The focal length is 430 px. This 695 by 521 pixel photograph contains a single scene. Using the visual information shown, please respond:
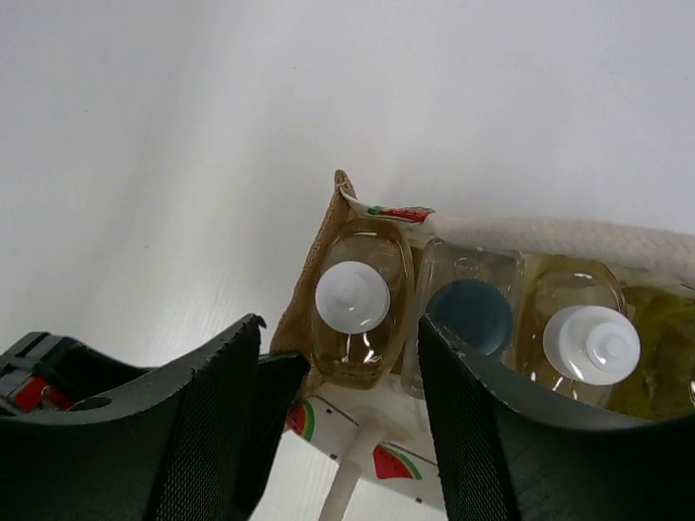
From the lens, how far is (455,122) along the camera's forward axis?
0.373m

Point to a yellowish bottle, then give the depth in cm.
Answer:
(665, 347), 18.0 cm

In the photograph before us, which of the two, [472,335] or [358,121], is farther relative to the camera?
[358,121]

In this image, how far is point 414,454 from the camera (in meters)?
0.225

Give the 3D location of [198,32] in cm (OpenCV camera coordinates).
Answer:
(-15.0, -23.3, 42.3)

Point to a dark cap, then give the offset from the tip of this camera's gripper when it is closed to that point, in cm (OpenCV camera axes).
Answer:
[469,315], offset (5.4, 0.1, 2.5)

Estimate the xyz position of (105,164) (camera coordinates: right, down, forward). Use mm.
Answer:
(-237, -98, 413)

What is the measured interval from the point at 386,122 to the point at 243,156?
134 mm

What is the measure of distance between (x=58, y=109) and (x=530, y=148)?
0.463 meters

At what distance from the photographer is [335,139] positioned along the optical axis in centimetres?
38.5

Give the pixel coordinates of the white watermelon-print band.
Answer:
(391, 461)

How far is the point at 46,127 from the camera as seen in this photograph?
0.430 metres

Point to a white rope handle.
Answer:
[565,240]

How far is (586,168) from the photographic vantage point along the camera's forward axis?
0.353m

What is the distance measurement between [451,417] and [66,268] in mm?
421

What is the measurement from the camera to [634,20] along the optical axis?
36.7 centimetres

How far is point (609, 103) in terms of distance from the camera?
1.177 ft

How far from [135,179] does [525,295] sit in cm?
36.8

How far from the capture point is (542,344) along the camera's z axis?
182mm

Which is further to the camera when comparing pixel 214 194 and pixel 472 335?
pixel 214 194

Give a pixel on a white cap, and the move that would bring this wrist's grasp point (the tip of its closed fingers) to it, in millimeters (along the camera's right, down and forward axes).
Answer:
(353, 296), offset (6, -7, 27)

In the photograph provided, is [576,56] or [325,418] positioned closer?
[325,418]
